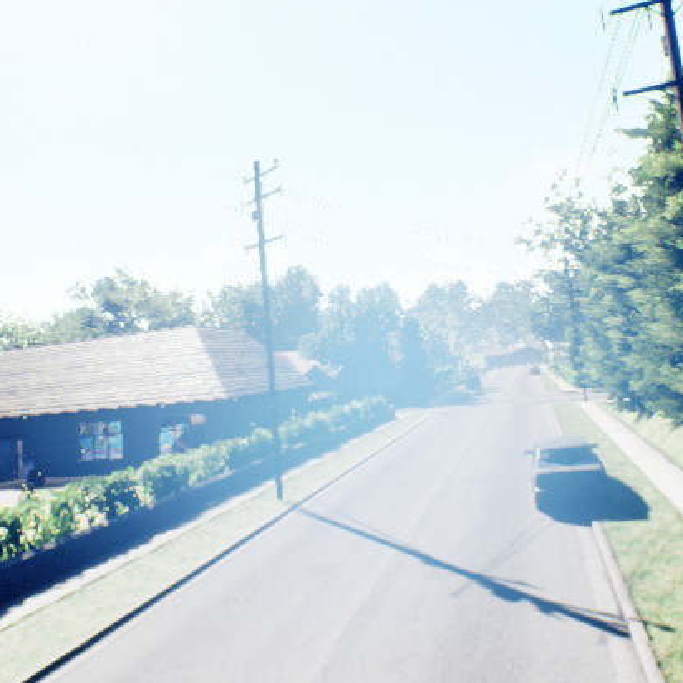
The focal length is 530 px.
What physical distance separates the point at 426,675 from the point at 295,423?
68.1 ft

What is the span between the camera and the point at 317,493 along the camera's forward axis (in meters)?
19.5

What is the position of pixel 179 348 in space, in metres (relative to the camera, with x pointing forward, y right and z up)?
(31.42, -9.27, -0.36)

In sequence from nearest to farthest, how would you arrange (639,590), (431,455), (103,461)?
(639,590) → (431,455) → (103,461)

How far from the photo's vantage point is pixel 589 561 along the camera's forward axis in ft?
35.5

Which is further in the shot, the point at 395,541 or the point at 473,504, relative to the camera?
the point at 473,504

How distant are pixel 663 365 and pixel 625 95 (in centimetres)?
944

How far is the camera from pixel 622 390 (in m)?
26.9

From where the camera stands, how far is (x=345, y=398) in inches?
2475

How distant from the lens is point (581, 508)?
14333 mm

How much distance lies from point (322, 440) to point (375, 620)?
20229 millimetres

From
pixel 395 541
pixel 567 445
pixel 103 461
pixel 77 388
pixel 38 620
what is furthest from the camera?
pixel 77 388

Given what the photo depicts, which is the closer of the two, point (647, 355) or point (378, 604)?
point (378, 604)

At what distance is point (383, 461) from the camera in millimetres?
24396

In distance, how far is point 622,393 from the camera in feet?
90.2

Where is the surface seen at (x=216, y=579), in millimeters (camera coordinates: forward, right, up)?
(12215, -2693, -5172)

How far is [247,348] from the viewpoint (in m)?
35.2

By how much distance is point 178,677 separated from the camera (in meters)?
8.38

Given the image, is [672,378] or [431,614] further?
[672,378]

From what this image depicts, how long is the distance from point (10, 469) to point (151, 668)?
26.5 meters

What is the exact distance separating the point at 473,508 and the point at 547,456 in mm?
2617

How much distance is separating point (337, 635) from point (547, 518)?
721 centimetres

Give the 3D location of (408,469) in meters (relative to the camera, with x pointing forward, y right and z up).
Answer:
(21.84, 2.79, -5.16)
